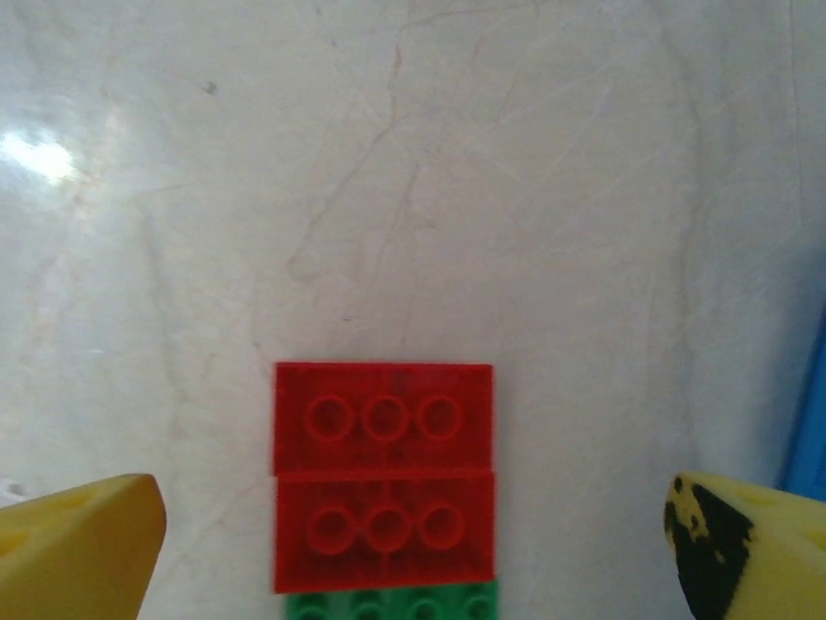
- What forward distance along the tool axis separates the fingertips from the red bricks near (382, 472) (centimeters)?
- 4.1 centimeters
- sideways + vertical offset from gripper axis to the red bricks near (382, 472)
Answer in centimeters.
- left 0.9 centimeters, down 3.1 centimeters
